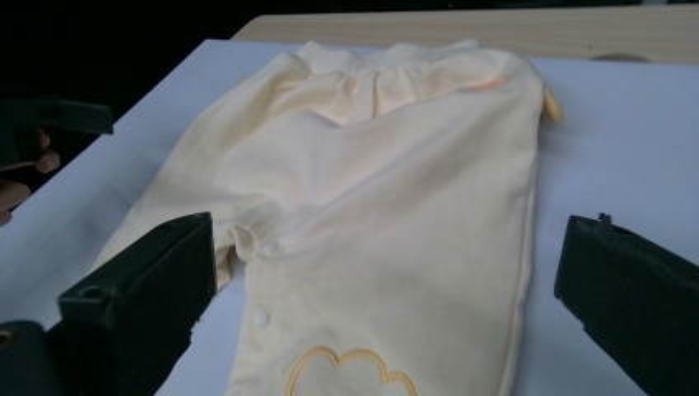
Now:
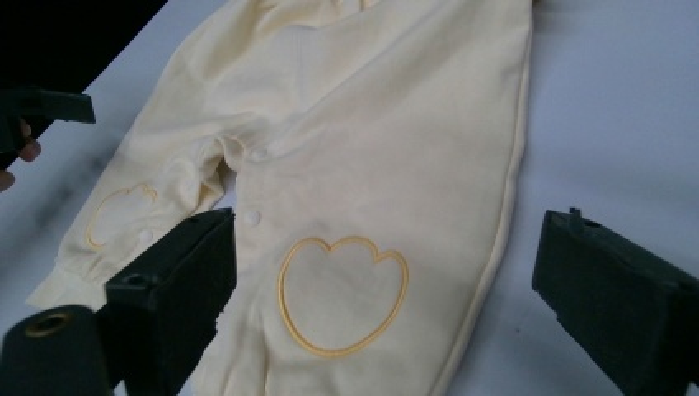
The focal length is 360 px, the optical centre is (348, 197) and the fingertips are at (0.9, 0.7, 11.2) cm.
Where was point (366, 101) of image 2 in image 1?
[378, 208]
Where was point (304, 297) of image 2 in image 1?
out of view
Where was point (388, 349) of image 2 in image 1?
out of view
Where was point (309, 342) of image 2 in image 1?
out of view
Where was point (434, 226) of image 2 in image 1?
[443, 350]
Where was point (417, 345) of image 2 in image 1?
out of view
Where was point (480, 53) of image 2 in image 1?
[489, 174]
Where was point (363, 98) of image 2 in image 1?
[375, 204]
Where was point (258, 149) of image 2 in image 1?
[269, 242]
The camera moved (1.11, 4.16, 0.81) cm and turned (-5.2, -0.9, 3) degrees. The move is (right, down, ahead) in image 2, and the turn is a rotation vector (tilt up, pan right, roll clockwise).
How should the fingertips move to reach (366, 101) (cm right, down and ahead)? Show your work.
Match in image 1: (378, 208)
Lens distortion: small
With the camera's turn undone = (378, 208) rotated by (5.2, 0.9, -3) degrees = (383, 174)
Disparity in y = 174 − 101 = 73 px
Pixels from centre = 174 − 197 = -23 px
Depth = (focal length × move down − pixels from centre × move ahead) / disparity = (360 × 4.16 − (-23) × 0.81) / 73 = (1497.6 − (-18.63)) / 73 = 1516.23 / 73 = 20.8 cm
Right of the camera = (x − centre x) × depth / focal length = (366 − 348) × 20.8 / 360 = 1.0 cm
Down from the camera = (y − centre y) × depth / focal length = (101 − 197) × 20.8 / 360 = -5.5 cm
Offset = (right, down, depth) − fingertips = (1.0, -5.5, 20.8) − (0.9, 0.7, 11.2) = (0.1, -6.2, 9.6) cm
Between the fingers? no
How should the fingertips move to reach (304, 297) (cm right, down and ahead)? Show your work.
Match in image 1: out of view, so can't triangulate
Estimated depth ≈ 16.8 cm
Right of the camera = (x − centre x) × depth / focal length = (304 − 348) × 16.8 / 360 = -2.1 cm
Down from the camera = (y − centre y) × depth / focal length = (297 − 197) × 16.8 / 360 = 4.7 cm
Offset = (right, down, depth) − fingertips = (-2.1, 4.7, 16.8) − (0.9, 0.7, 11.2) = (-3.0, 4.0, 5.6) cm
Between the fingers? no
